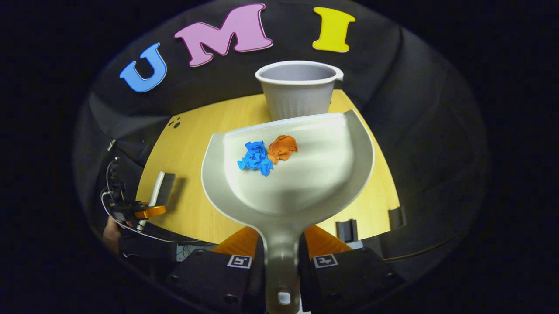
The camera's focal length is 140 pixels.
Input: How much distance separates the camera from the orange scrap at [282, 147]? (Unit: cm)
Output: 17.6 cm
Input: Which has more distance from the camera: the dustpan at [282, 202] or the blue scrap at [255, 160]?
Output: The blue scrap
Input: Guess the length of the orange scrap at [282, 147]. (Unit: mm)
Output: 44 mm
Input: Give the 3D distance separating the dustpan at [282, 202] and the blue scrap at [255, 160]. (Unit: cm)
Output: 6.8 cm
